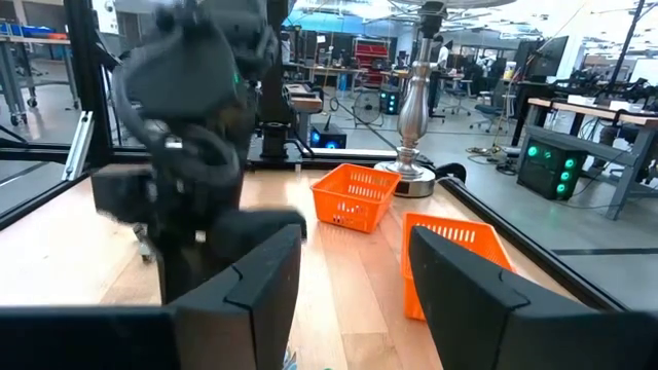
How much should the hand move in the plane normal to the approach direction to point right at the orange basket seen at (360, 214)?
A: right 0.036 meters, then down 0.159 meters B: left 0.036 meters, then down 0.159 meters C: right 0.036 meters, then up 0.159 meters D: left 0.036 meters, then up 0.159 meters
A: right 0.036 meters, then down 0.159 meters
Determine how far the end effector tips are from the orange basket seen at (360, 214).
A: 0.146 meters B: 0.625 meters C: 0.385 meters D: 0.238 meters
C: 0.385 meters
